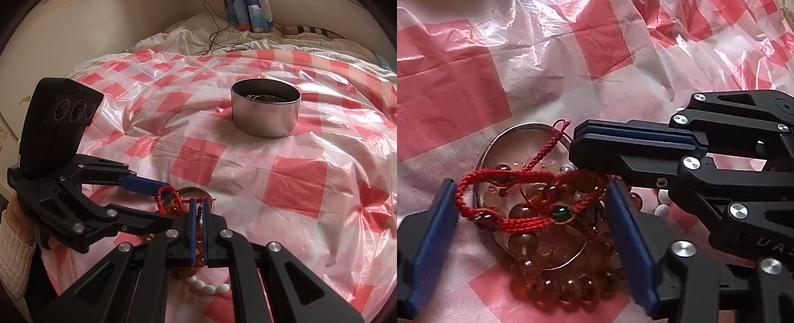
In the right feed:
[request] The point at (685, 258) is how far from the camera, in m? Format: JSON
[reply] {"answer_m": 0.083}
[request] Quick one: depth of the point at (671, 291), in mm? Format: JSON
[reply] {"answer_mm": 76}
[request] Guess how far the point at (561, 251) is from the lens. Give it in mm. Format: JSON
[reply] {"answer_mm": 130}
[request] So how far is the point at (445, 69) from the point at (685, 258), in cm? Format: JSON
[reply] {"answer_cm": 11.6}
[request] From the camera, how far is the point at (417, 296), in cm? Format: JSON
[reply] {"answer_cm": 6.6}
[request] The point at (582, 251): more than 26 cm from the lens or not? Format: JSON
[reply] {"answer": false}
